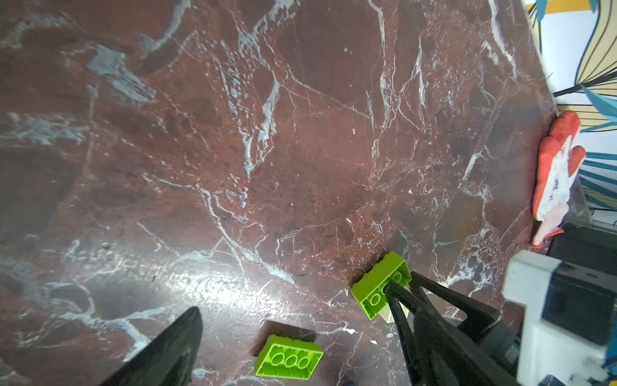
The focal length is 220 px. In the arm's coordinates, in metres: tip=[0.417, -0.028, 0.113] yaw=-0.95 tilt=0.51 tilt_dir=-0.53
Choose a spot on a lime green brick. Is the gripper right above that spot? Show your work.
Lime green brick: pixel (390, 270)
Going straight down, the gripper lands at: (256, 229)
Gap right in the image ~ 0.133 m
Gap up in the image ~ -0.062 m
Image right, in the arm's axes = (cos(yaw), sin(yaw)) = (cos(-0.95), sin(-0.95)) = (0.582, -0.813)
Image up, in the arm's axes = (-sin(yaw), cos(yaw)) = (0.813, 0.582)
Move = gap right * image right + gap up * image up = 0.133 * (0.582, -0.813) + (-0.062) * (0.813, 0.582) = (0.027, -0.144) m
Goal = tip + move = (0.417, -0.028) + (0.027, -0.144) = (0.444, -0.172) m
Length of the move = sqrt(0.027**2 + (-0.144)**2) = 0.147 m
Lined up (within 0.02 m)? 0.147 >= 0.02, so no
